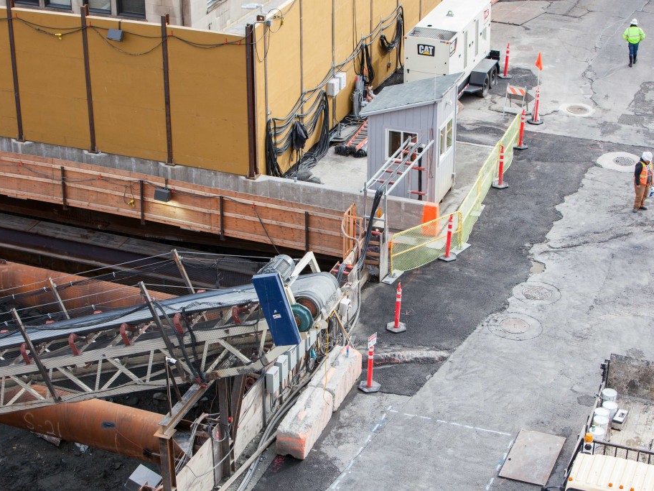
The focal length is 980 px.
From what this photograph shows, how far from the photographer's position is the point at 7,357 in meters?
17.9

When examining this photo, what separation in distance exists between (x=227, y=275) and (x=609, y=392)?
11232mm

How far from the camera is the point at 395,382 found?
20.4 metres

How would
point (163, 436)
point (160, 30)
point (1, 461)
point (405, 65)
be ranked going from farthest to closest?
point (405, 65), point (160, 30), point (1, 461), point (163, 436)

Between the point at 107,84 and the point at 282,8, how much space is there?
5.17 m

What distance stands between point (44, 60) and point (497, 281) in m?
13.7

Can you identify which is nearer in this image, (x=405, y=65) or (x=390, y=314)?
(x=390, y=314)

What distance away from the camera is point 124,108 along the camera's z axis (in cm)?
2671

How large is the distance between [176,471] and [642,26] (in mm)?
30261

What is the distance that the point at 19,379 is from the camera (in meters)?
17.7

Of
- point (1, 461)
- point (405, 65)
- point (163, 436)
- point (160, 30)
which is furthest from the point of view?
point (405, 65)

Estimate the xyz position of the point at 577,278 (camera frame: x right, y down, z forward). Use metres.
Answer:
(6.08, 0.80, 23.79)

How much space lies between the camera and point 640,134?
102ft

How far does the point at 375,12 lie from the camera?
1302 inches

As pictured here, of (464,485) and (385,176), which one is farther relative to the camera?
(385,176)

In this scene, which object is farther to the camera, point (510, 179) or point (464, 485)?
point (510, 179)

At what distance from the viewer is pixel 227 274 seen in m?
25.1

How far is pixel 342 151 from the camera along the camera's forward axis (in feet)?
97.2

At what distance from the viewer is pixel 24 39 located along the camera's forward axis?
26.9 meters

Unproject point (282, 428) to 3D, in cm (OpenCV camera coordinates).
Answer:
(-83, 340, 1817)

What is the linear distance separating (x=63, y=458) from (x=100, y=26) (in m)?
11.6

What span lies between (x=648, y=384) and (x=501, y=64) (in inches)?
807

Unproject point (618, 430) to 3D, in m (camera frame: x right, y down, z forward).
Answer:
(4.87, 3.09, 16.36)
